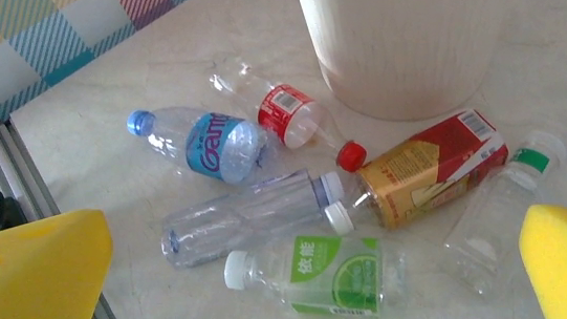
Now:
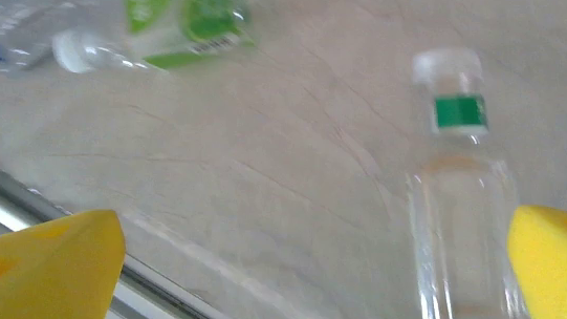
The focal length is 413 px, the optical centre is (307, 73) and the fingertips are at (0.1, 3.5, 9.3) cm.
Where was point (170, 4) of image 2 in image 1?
[329, 268]
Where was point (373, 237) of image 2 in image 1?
out of view
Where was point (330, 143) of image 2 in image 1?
out of view
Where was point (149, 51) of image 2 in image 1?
[299, 300]
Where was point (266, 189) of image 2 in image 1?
out of view
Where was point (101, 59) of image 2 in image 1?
[253, 284]
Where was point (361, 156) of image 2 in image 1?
out of view
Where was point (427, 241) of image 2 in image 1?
out of view
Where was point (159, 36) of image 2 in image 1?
[313, 291]
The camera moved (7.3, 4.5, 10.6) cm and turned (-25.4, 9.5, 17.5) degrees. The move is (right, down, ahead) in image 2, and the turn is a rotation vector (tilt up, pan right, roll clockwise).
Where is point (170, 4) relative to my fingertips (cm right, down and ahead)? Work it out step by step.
In image 1: (329, 268)
Lens distortion: small
With the camera's turn undone = (329, 268) rotated by (25.4, -9.5, -17.5) degrees = (287, 70)
Disparity in x = 287 - 170 = 117 px
Pixels from centre = 287 - 307 = -20 px
Depth = (focal length * move right - pixels from centre * move ahead) / disparity = (413 * 7.3 - (-20) * 10.6) / 117 = (3014.9 - (-212)) / 117 = 3226.9 / 117 = 27.6 cm
Right of the camera = (x - centre x) * depth / focal length = (170 - 307) * 27.6 / 413 = -9.2 cm
Down from the camera = (y - centre y) * depth / focal length = (4 - 73) * 27.6 / 413 = -4.6 cm
Offset = (right, down, depth) - fingertips = (-9.2, -4.6, 27.6) - (0.1, 3.5, 9.3) = (-9.3, -8.1, 18.3) cm
Between the fingers? no
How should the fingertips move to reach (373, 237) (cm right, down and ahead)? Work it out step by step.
In image 1: out of view, so can't triangulate
Depth: about 27.1 cm
Right of the camera = (x - centre x) * depth / focal length = (373 - 307) * 27.1 / 413 = 4.3 cm
Down from the camera = (y - centre y) * depth / focal length = (237 - 73) * 27.1 / 413 = 10.8 cm
Offset = (right, down, depth) - fingertips = (4.3, 10.8, 27.1) - (0.1, 3.5, 9.3) = (4.2, 7.3, 17.8) cm
Between the fingers? no
